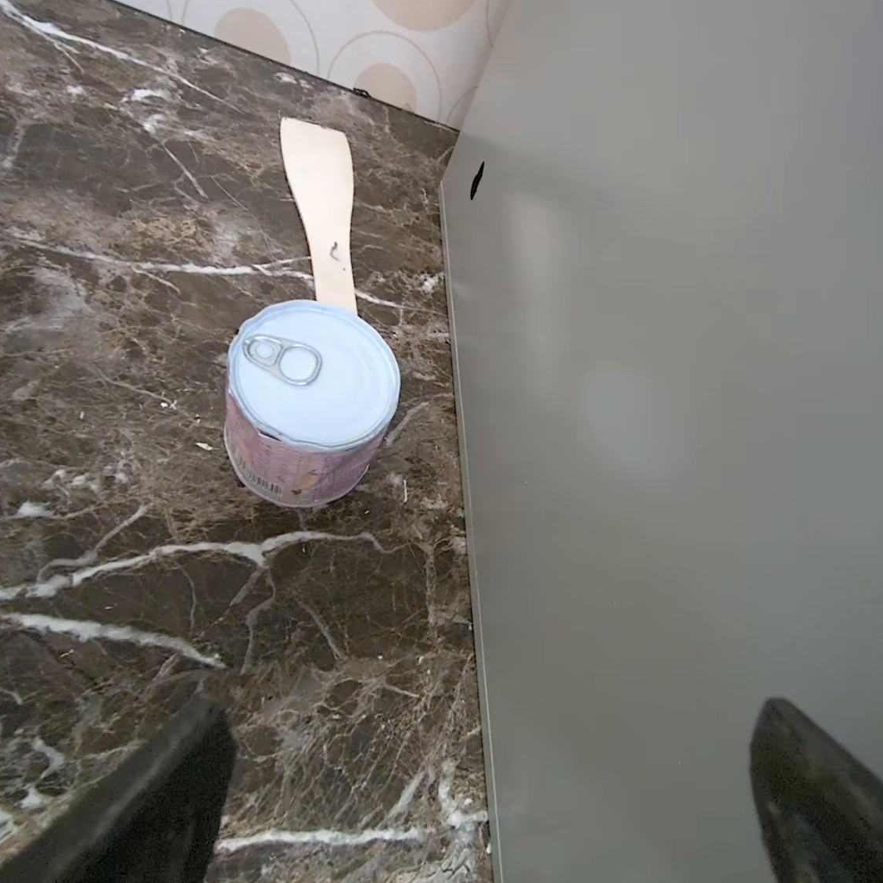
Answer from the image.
In this wrist-cam shot, is the pink-labelled can at (314, 402) right of the fingers? No.
